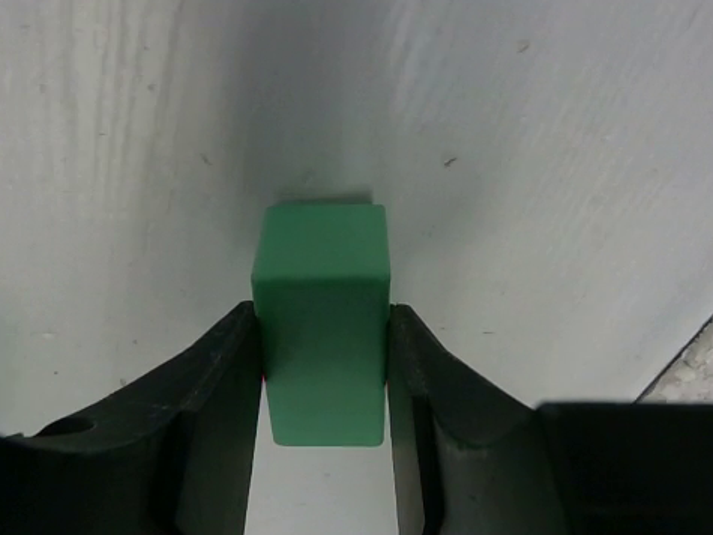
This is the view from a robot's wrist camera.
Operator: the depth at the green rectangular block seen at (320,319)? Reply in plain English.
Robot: Estimated at 0.135 metres.
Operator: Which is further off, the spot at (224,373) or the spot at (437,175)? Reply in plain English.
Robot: The spot at (437,175) is the more distant one.
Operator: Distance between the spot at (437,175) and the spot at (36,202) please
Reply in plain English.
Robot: Roughly 0.099 metres in a straight line.
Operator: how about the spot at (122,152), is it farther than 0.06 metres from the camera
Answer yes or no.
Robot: yes
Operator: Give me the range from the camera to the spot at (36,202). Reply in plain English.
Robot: 0.138 metres from the camera.
